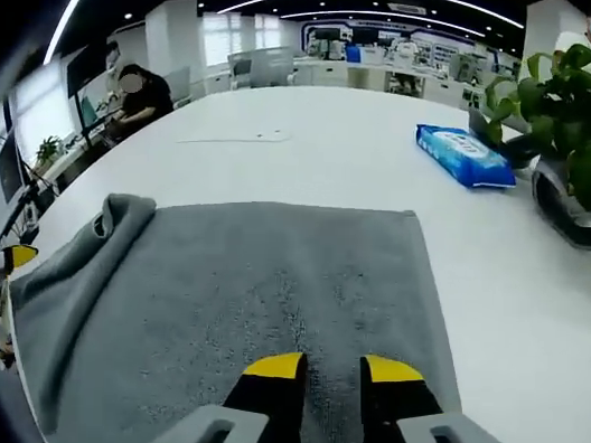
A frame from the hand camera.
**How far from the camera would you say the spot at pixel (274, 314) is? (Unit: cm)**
15.6

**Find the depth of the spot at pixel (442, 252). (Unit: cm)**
18.2

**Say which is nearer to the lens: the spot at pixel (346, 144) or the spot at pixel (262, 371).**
spot at pixel (262, 371)

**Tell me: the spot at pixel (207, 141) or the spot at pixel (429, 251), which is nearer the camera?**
spot at pixel (429, 251)

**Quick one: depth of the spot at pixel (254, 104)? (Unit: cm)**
66.3

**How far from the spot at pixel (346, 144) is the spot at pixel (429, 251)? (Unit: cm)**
23.7

